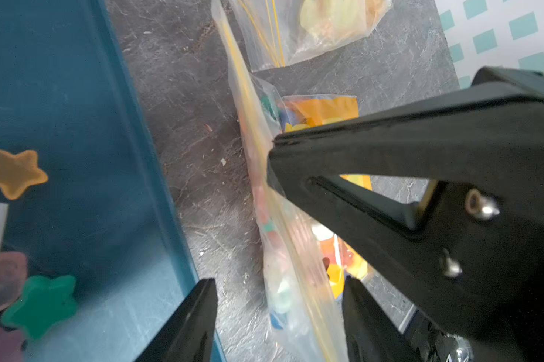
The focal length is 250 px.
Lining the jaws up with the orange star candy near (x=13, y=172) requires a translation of 0.119 m left and 0.030 m up.
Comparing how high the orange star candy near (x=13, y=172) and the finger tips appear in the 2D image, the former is higher.
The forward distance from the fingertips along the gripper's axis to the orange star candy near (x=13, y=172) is 0.034 m.
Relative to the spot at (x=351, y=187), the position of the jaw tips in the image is lower.
